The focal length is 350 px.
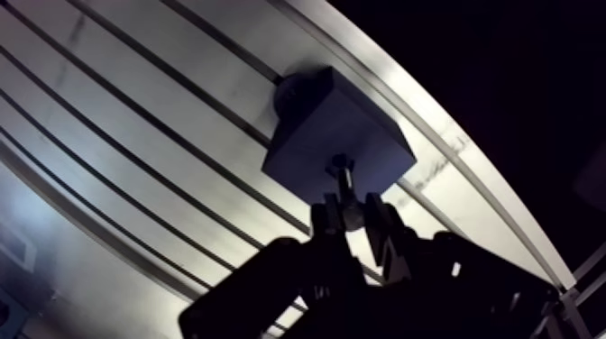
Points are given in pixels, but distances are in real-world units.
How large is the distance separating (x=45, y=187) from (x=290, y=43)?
337mm

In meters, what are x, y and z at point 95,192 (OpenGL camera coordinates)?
(-0.220, -0.022, -0.346)

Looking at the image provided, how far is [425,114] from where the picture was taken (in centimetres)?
27.2

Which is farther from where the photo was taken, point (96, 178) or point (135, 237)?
point (135, 237)

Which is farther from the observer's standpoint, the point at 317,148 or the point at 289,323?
the point at 289,323

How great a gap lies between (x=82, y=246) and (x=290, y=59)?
1.113 feet

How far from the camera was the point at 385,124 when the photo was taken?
22.5cm

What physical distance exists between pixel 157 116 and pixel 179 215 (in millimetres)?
110

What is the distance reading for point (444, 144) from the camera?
0.289 m

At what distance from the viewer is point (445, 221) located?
12.92 inches

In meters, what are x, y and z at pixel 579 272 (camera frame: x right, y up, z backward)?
(0.419, -0.145, -0.355)

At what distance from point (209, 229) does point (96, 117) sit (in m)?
0.165

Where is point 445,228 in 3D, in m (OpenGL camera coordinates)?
(0.159, -0.057, -0.326)

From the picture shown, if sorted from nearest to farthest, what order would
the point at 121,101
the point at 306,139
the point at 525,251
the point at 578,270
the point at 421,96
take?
the point at 306,139
the point at 421,96
the point at 121,101
the point at 525,251
the point at 578,270

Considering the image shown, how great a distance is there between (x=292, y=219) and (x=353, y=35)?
183mm

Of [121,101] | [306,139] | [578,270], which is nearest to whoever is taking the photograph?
[306,139]

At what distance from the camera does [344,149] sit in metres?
0.218

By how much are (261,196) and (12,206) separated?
356mm

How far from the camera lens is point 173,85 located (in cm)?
28.0

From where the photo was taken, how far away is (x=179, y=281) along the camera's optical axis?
0.402 m

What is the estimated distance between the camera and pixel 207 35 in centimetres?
25.8

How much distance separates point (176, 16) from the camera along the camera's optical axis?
0.823 ft

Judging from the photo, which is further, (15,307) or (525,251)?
(15,307)
